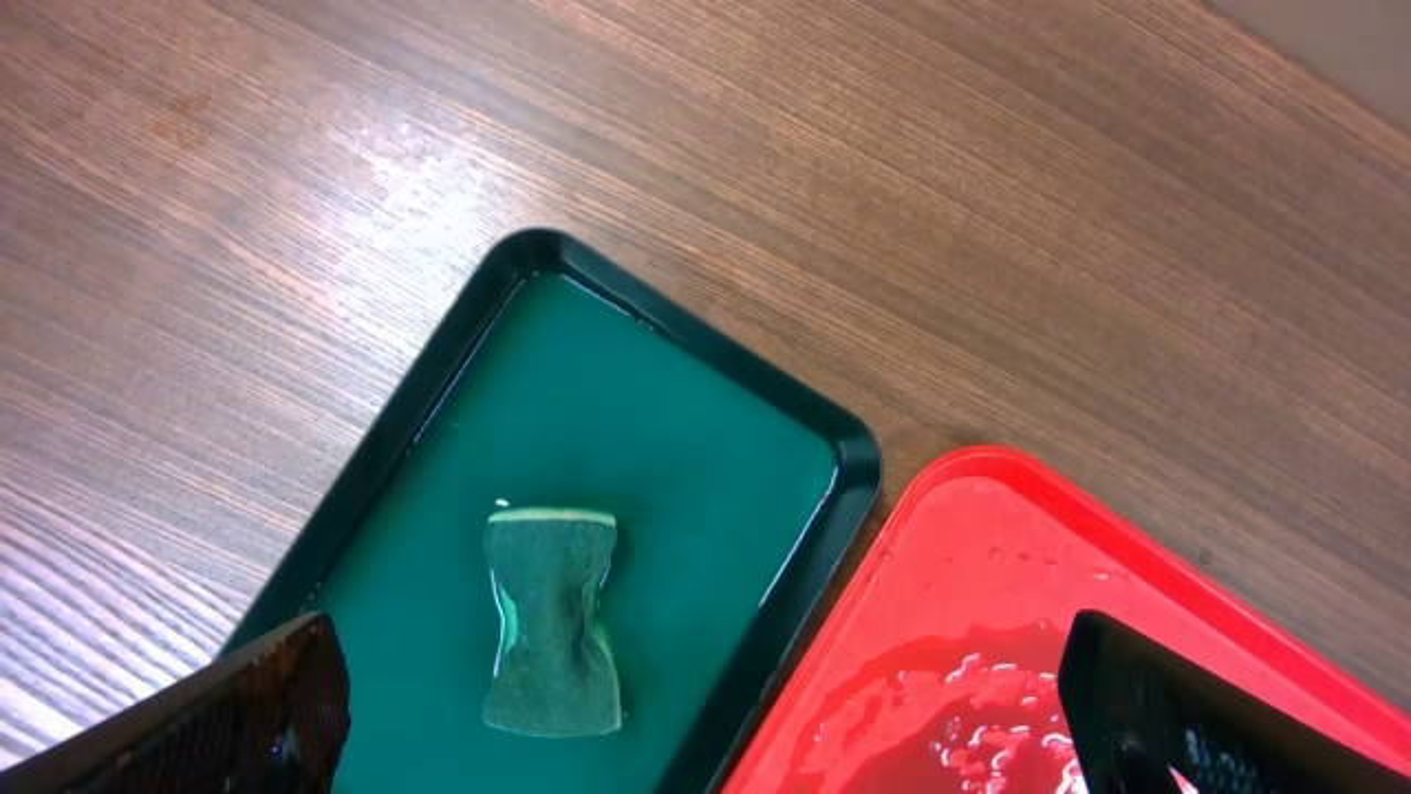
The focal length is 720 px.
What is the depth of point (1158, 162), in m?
0.38
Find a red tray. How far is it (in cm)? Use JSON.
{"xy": [918, 702], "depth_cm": 33.1}
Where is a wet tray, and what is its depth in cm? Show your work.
Location: (576, 400)
Edges: (358, 452), (756, 705)
Size in the image = sqrt((756 - 358)**2 + (705 - 452)**2) = 472 px
Actual size ~ 20.4 cm
Depth = focal length * actual size / size in the image = 720 * 20.4 / 472 = 31.1 cm
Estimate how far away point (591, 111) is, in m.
0.34
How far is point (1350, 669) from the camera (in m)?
0.36
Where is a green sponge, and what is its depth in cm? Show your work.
Location: (556, 695)
Edges: (552, 510), (552, 735)
Size in the image = 735 - 510 = 225 px
Actual size ~ 9.3 cm
Depth = focal length * actual size / size in the image = 720 * 9.3 / 225 = 29.8 cm
